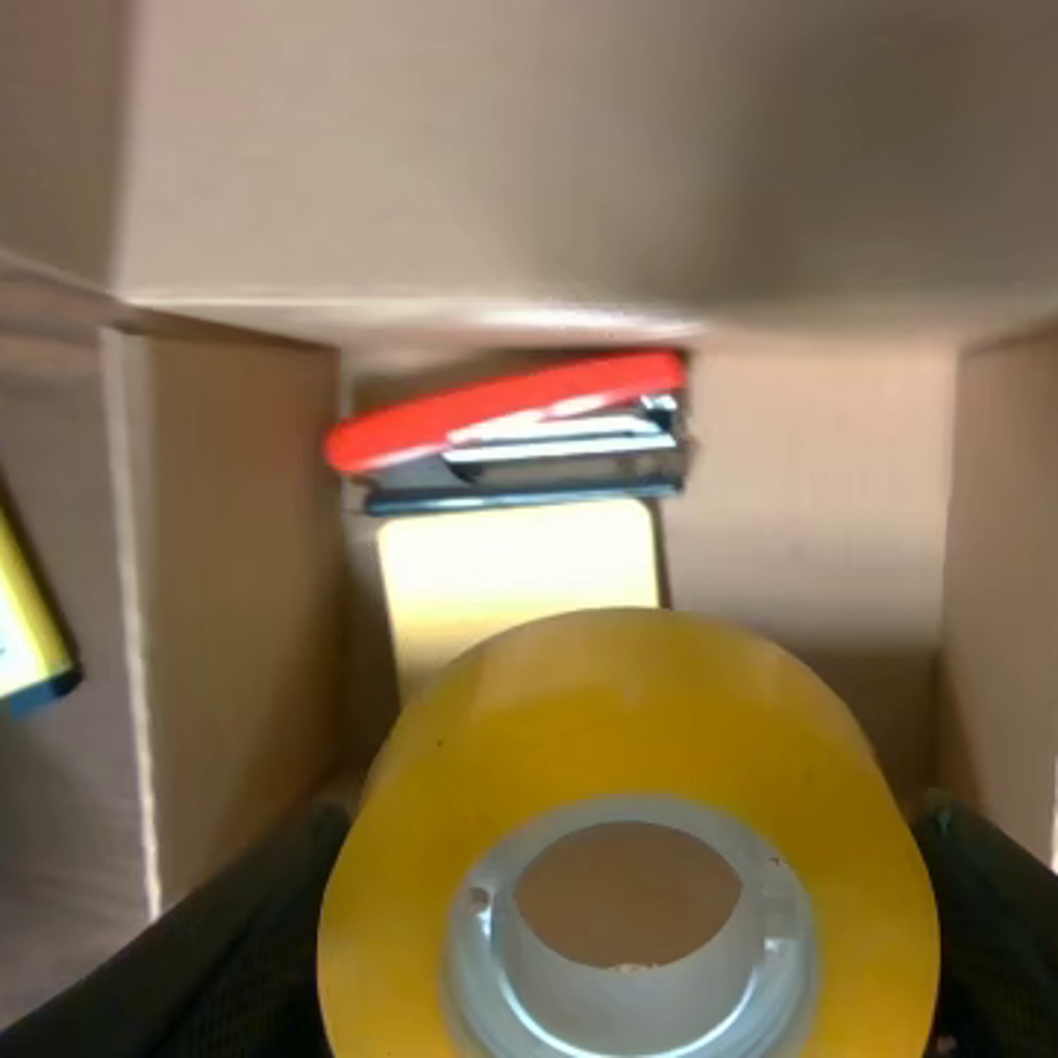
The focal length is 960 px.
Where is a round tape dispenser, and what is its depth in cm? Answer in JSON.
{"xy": [633, 883], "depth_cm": 7.8}
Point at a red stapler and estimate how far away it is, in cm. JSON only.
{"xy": [553, 436], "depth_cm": 26.9}
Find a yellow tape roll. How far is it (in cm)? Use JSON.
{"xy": [618, 703], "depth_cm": 7.5}
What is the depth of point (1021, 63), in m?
0.169
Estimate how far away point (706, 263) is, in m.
0.179
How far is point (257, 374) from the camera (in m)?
0.240
